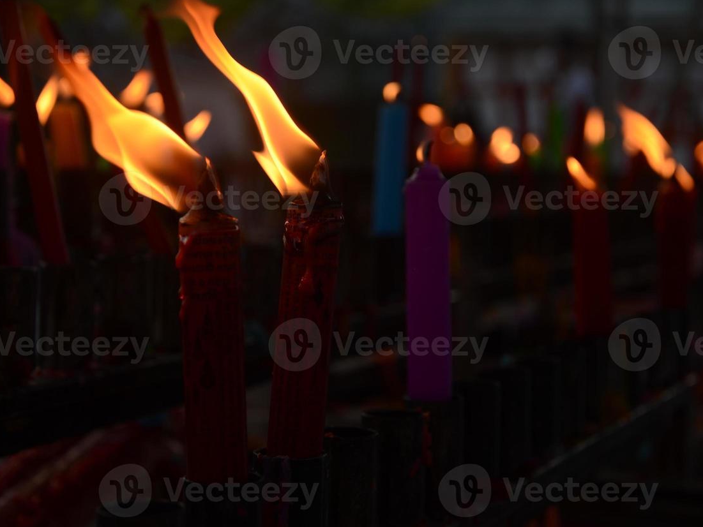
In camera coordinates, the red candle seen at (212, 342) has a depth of 610 mm.
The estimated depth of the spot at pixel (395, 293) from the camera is 1272 mm.
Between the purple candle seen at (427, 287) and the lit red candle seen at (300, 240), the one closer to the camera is the lit red candle.
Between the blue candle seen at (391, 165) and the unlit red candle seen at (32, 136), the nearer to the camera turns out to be the unlit red candle.
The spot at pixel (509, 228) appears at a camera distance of 1748 mm.
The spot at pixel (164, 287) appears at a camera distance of 911 mm.
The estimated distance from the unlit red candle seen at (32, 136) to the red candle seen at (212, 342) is 246 mm.
